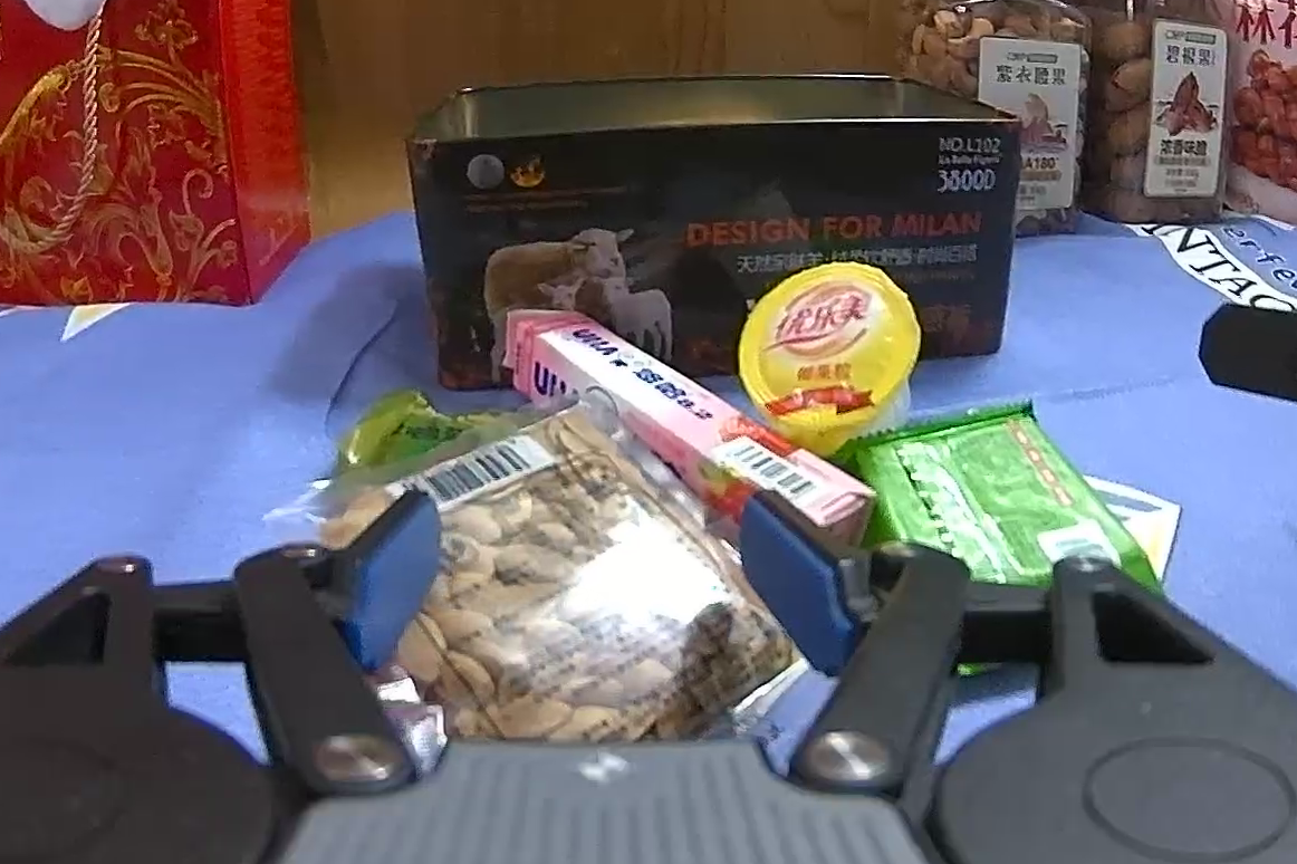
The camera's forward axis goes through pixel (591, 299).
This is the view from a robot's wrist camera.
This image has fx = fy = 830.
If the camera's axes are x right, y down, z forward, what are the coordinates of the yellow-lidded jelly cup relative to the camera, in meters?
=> [0.057, 0.010, 0.201]
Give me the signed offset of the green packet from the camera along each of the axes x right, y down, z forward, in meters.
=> [0.087, 0.042, 0.173]
